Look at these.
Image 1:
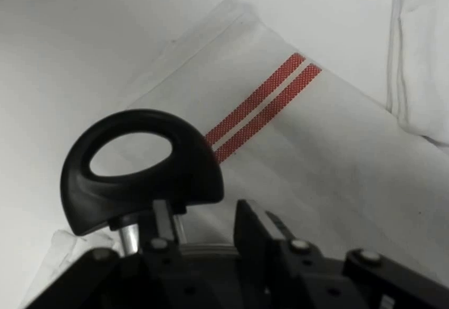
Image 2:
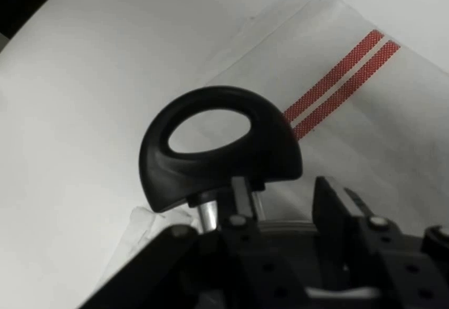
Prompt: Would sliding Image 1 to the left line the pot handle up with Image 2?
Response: no

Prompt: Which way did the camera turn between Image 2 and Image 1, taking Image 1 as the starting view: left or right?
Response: left

